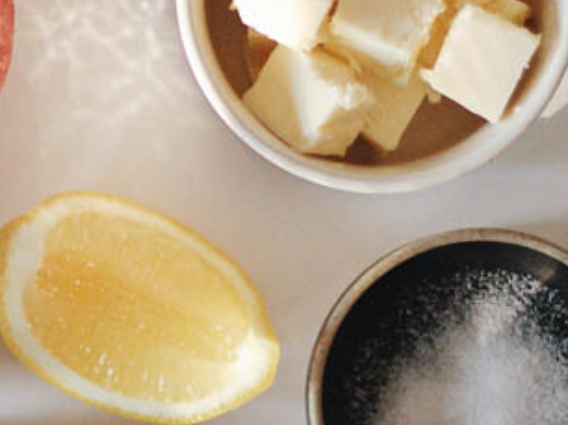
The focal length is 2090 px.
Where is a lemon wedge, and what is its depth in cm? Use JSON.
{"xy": [130, 310], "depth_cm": 53.9}
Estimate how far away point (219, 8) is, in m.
0.54
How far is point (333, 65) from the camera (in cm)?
51.9
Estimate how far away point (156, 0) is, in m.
0.55
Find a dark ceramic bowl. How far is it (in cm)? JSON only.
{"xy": [401, 331], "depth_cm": 54.0}
